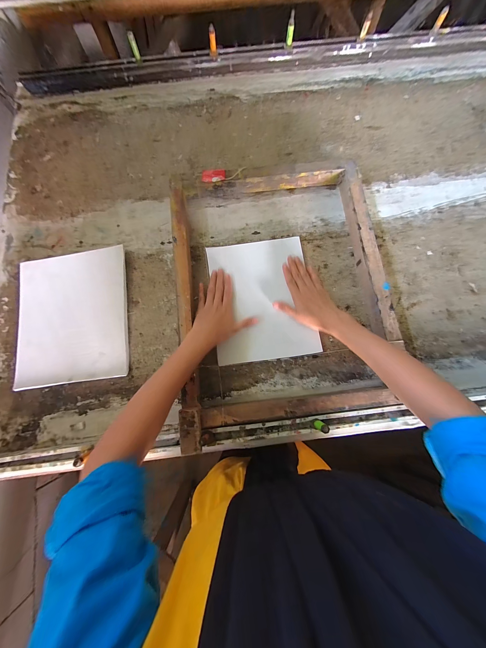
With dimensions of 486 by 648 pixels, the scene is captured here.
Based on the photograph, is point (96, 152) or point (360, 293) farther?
point (96, 152)

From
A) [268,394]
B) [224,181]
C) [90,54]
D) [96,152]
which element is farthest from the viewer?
[90,54]

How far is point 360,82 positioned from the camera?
0.588 meters

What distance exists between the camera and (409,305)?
47.2 centimetres

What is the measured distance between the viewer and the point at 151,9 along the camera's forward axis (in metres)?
0.726

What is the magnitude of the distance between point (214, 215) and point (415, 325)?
48.7 centimetres

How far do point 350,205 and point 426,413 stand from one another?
0.409m

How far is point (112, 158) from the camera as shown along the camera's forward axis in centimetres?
54.4

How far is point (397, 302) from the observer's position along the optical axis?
472 millimetres

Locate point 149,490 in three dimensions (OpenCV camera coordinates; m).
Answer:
(-0.479, 0.852, 1.152)

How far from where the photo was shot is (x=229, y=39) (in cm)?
81.7

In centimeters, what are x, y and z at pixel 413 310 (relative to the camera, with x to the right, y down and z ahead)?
(35.4, -2.8, 46.7)

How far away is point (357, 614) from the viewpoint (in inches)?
10.12

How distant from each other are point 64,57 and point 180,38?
117.5cm

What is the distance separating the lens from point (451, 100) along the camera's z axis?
574 millimetres

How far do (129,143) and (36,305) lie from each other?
44.0cm

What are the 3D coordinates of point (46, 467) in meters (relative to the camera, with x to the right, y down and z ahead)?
(-0.324, 0.238, 0.372)

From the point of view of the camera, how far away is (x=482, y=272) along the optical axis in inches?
18.68

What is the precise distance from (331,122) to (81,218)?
2.132ft

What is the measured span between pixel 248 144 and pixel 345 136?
0.784 ft

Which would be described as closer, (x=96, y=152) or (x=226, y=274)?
(x=226, y=274)

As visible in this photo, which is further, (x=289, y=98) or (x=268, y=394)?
(x=289, y=98)

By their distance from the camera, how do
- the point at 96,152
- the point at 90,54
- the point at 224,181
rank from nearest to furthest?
the point at 224,181
the point at 96,152
the point at 90,54
